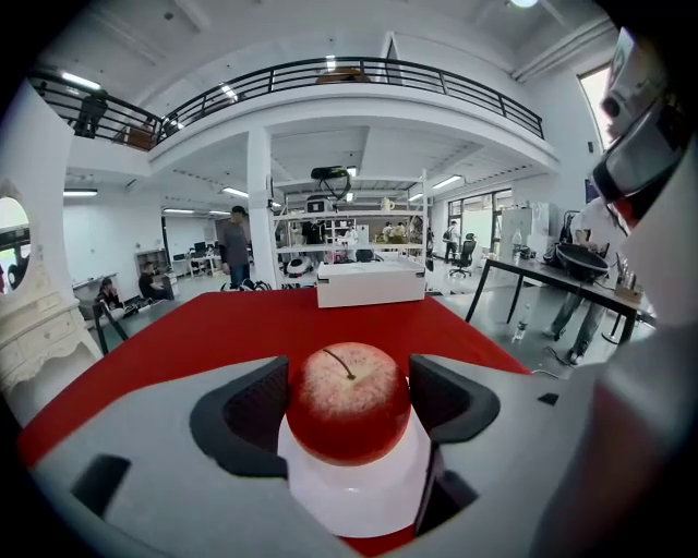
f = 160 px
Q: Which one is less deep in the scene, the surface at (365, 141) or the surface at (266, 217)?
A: surface at (266, 217)
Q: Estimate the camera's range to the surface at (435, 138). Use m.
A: 2.17
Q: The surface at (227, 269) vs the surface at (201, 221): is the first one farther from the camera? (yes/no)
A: No.
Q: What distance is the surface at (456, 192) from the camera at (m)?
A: 4.77
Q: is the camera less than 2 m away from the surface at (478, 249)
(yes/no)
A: No.
